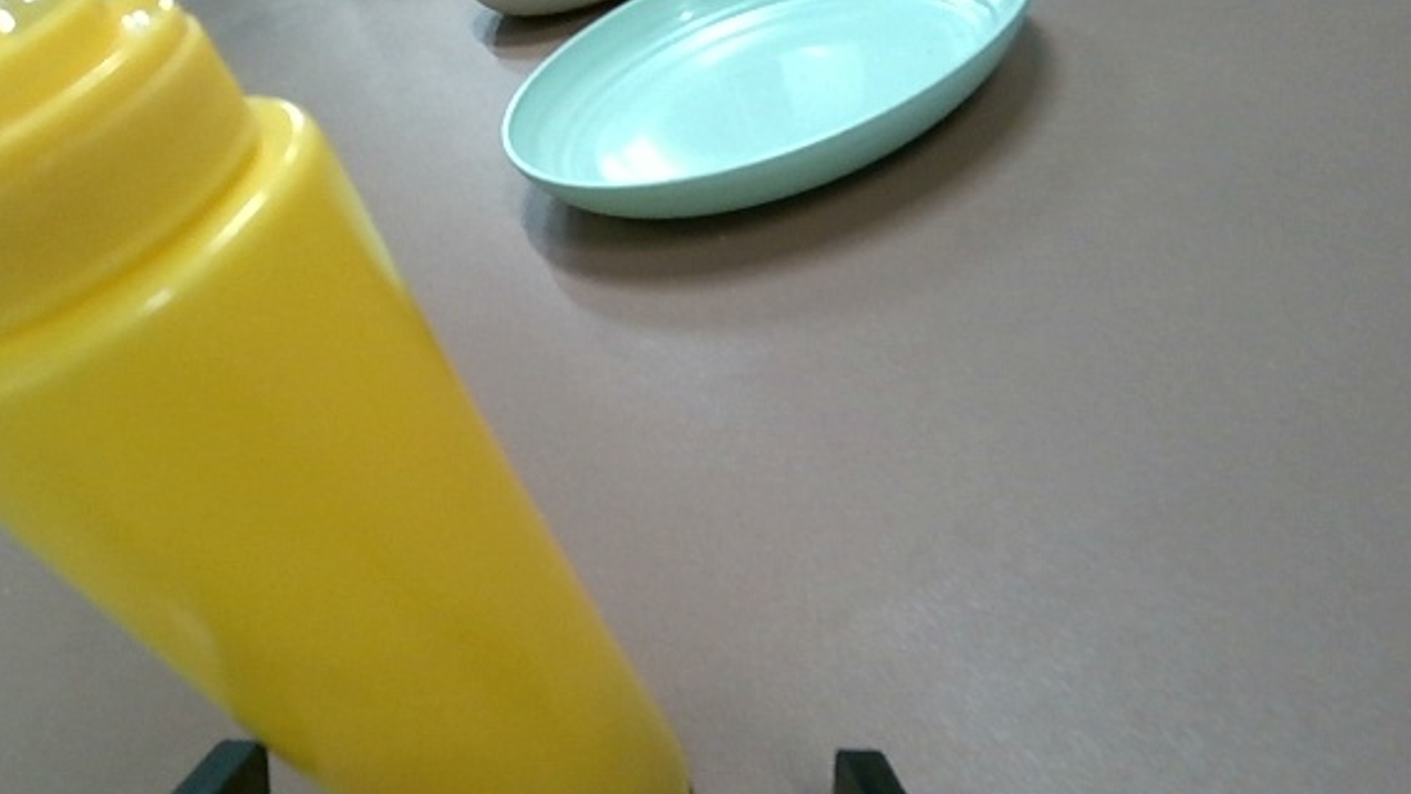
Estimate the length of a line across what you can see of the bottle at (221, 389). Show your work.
Physical size ~ 4.3 cm
Edges: (67, 579), (365, 213)
Size in the image = sqrt((365 - 67)**2 + (579 - 213)**2) = 472 px
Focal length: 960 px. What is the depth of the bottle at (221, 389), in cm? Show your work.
Distance from the camera = focal length * physical size / size in the image = 960 * 4.3 / 472 = 8.7 cm
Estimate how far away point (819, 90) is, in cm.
34.6
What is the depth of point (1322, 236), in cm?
21.6
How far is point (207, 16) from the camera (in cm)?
95.4
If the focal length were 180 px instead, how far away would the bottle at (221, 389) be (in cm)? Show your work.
Distance from the camera = focal length * physical size / size in the image = 180 * 4.3 / 472 = 1.6 cm
